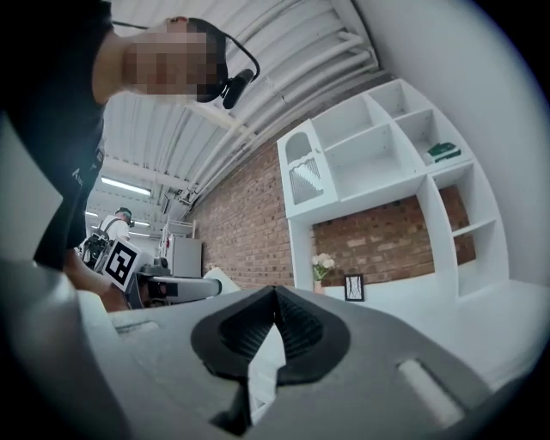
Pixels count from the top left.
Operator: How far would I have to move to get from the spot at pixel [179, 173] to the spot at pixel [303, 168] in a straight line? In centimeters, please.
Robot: It's about 292.1 cm.
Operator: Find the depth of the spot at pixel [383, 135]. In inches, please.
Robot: 20.9 in or so.
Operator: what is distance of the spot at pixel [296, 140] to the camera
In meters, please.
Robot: Approximately 0.831 m.
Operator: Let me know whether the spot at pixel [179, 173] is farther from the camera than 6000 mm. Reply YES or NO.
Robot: NO
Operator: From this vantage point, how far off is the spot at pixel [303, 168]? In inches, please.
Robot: It's 29.2 in away.
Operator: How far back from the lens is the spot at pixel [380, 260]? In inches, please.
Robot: Depth: 25.3 in.
